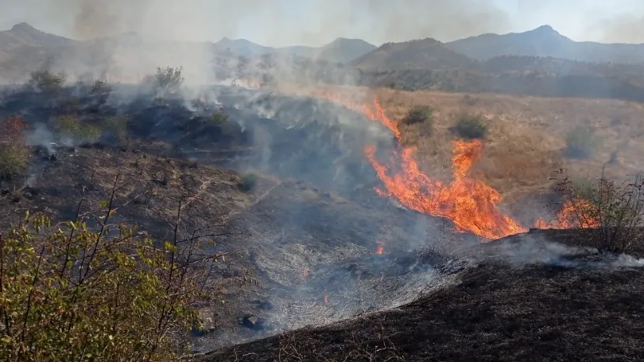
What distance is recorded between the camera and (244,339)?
1403 cm

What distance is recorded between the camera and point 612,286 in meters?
10.7

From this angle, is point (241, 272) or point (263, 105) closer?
point (241, 272)

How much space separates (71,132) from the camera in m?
29.1

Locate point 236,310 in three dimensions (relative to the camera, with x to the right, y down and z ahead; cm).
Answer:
(-280, 425, 1570)

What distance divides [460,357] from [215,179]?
2042 cm

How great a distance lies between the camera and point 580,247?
44.7ft

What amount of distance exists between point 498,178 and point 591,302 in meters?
22.0

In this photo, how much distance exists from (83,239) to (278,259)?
16.5 meters

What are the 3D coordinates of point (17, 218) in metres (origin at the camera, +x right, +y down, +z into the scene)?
(-12.03, 1.47, 19.15)

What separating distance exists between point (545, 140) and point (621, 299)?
32.1m

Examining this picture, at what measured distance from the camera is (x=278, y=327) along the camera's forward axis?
581 inches

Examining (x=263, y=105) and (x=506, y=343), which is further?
(x=263, y=105)

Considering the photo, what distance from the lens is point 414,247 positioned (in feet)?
71.3

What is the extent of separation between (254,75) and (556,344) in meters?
50.8

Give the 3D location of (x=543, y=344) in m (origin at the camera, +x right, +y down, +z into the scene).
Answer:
(4.12, 3.04, 8.69)

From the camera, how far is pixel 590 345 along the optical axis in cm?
841

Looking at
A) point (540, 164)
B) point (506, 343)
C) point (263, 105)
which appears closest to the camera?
point (506, 343)

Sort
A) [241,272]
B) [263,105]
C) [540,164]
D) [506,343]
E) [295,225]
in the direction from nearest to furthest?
[506,343], [241,272], [295,225], [540,164], [263,105]

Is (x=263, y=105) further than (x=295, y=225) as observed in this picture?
Yes

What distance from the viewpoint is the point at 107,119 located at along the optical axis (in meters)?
33.9

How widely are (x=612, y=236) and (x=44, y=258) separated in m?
13.8

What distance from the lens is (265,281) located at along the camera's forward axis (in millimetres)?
18224
